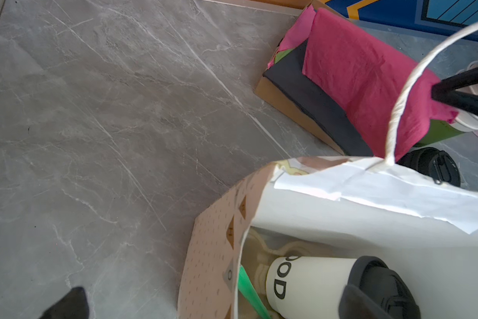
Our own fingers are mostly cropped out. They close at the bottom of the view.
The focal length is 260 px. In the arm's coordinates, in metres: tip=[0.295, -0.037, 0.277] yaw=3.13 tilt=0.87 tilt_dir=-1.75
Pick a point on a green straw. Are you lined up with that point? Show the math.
Green straw: at (256, 303)
Spot straight below the gripper: (172, 277)
Gap right in the image ≈ 0.092 m
Gap up in the image ≈ -0.025 m
Image right, in the arm's axes = (cos(yaw), sin(yaw)) = (cos(3.13), sin(3.13)) = (-1.000, 0.012)
Image up, in the arm's axes = (-sin(yaw), cos(yaw)) = (-0.012, -1.000)
Move = gap right × image right + gap up × image up = 0.092 × (-1.000, 0.012) + (-0.025) × (-0.012, -1.000) = (-0.092, 0.026) m
New position = tip + move = (0.295, -0.037) + (-0.092, 0.026) = (0.203, -0.011) m
Distance to move = √((-0.092)² + 0.026²) = 0.096 m
Lined up (within 0.02 m)? 0.096 ≥ 0.02, so no
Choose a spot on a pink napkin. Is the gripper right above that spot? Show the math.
Pink napkin: at (353, 65)
Spot straight below the gripper: (172, 277)
Gap right in the image ≈ 0.213 m
Gap up in the image ≈ 0.236 m
Image right, in the arm's axes = (cos(yaw), sin(yaw)) = (cos(3.13), sin(3.13)) = (-1.000, 0.012)
Image up, in the arm's axes = (-sin(yaw), cos(yaw)) = (-0.012, -1.000)
Move = gap right × image right + gap up × image up = 0.213 × (-1.000, 0.012) + 0.236 × (-0.012, -1.000) = (-0.216, -0.233) m
New position = tip + move = (0.295, -0.037) + (-0.216, -0.233) = (0.079, -0.270) m
Distance to move = √((-0.216)² + (-0.233)²) = 0.318 m
Lined up (within 0.02 m)? 0.318 ≥ 0.02, so no
